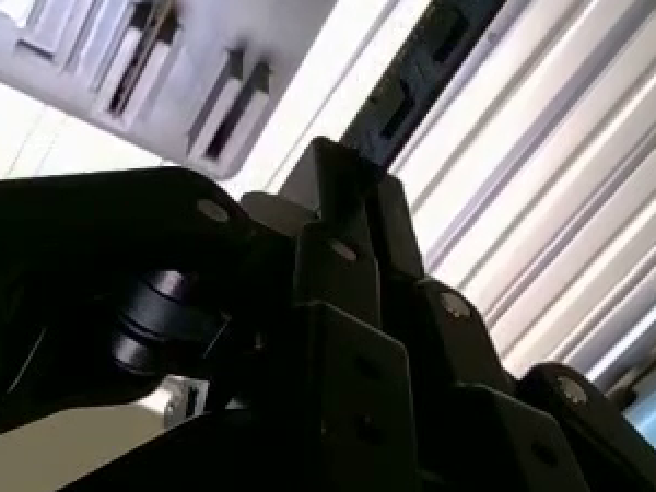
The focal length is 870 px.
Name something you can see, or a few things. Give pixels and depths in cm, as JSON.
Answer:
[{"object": "ram", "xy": [453, 5], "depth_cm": 14.7}]

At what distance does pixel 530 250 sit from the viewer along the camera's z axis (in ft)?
1.167

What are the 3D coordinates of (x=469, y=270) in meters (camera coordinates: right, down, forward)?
(0.058, 0.010, 0.358)

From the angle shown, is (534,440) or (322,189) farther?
(322,189)

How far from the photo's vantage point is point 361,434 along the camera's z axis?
0.267 ft

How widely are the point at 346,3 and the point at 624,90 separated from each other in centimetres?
11.0

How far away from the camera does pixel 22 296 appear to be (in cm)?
8.9

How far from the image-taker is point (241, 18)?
293mm

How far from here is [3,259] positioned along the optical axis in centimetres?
8.6

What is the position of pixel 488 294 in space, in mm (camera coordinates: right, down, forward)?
(67, 20, 365)

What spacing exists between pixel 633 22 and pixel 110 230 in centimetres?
26.3

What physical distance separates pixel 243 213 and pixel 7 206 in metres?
0.033

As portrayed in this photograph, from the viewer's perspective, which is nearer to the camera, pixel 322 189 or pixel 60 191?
pixel 60 191

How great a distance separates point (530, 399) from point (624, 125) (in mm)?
242

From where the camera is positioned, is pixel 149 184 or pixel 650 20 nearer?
pixel 149 184

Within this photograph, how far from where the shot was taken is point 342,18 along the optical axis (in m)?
0.299

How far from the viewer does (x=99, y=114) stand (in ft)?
0.923

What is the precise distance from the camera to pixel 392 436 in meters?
0.083
